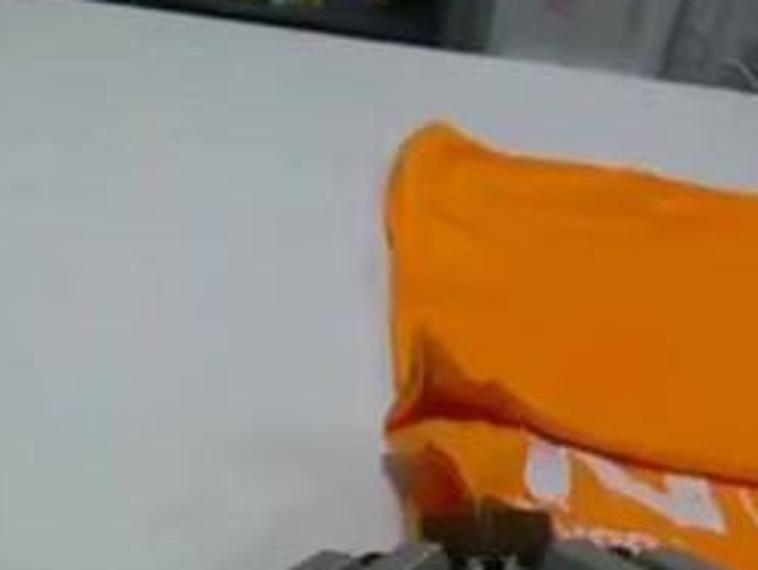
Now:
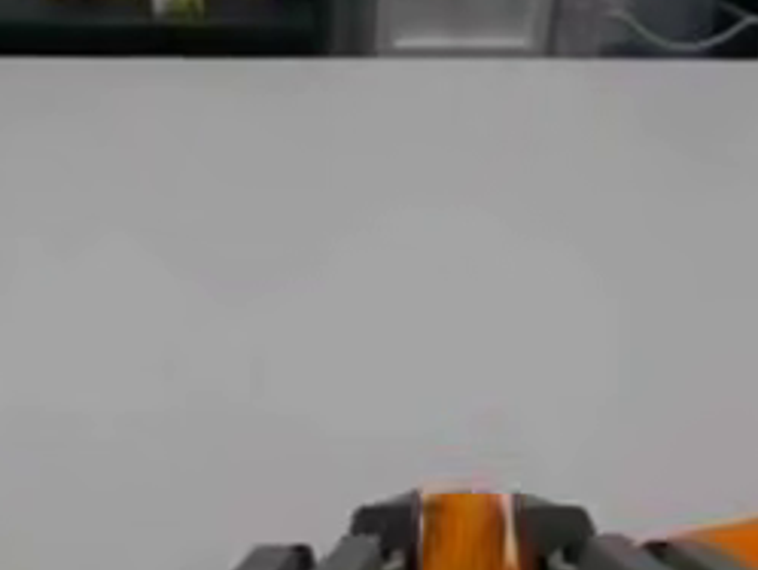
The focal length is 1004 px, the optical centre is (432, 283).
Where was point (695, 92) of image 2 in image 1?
out of view
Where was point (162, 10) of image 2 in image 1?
[281, 1]
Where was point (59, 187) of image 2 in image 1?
[174, 134]
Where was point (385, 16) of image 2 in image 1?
[497, 34]
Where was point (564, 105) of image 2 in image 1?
[685, 128]
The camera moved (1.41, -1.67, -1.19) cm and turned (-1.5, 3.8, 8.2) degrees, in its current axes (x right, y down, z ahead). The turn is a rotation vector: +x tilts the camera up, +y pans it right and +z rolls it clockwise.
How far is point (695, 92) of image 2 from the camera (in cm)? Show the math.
Same point in image 1: out of view, so can't triangulate
Depth by eye ≈ 62.7 cm
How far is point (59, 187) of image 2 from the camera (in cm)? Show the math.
Same point in image 1: (174, 134)
Lens distortion: small
Corrected for the turn = (174, 134) rotated by (1.5, -3.8, -8.2) degrees = (80, 148)
Parallax in y = 148 − 187 = -39 px
Pixels from centre = 148 − 283 = -135 px
Depth = (focal length × move down − pixels from centre × move ahead) / parallax = (1004 × (-1.67) − (-135) × (-1.19)) / (-39) = (-1676.68 − 160.65) / (-39) = -1837.33 / (-39) = 47.1 cm
